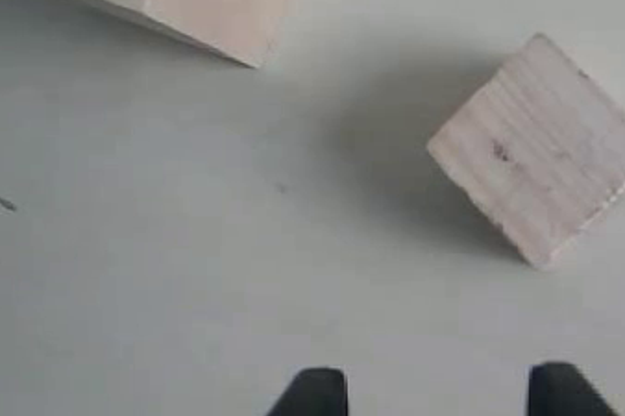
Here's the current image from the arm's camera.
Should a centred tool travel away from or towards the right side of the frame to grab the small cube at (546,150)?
towards
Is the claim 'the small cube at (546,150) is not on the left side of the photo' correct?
yes
